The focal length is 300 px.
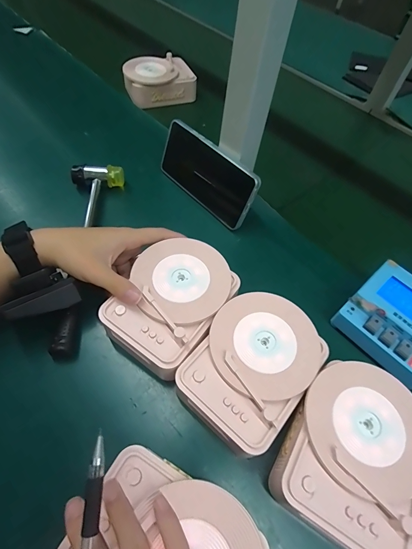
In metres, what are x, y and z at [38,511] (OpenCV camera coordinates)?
(-0.142, 0.201, 0.258)

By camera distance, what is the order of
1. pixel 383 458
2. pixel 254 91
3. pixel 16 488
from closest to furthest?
pixel 383 458 < pixel 16 488 < pixel 254 91

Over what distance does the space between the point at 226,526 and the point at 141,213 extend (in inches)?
15.87

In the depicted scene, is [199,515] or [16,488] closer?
[199,515]

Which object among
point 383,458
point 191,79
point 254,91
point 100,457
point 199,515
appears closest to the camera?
point 100,457

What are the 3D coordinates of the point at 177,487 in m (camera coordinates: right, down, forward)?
(-0.020, 0.152, 0.217)

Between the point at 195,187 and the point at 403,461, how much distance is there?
49.2 centimetres

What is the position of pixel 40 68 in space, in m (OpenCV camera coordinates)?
(-0.454, -0.564, 0.834)

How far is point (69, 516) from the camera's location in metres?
0.203

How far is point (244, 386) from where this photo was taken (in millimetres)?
255

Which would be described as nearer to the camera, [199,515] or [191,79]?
[199,515]

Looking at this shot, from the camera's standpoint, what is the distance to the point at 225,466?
27.1 centimetres

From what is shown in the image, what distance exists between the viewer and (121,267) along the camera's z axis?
35.1cm

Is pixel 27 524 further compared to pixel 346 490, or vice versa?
pixel 27 524

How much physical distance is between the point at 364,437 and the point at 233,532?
0.123 meters

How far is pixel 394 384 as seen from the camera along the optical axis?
268 mm

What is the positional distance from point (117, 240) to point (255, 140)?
0.691 ft

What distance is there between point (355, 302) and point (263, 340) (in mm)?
123

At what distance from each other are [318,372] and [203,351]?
4.10 inches

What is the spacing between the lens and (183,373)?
10.53 inches

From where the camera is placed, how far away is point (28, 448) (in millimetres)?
279

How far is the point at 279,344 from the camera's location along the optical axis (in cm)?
28.1

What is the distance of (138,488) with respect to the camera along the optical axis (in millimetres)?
218
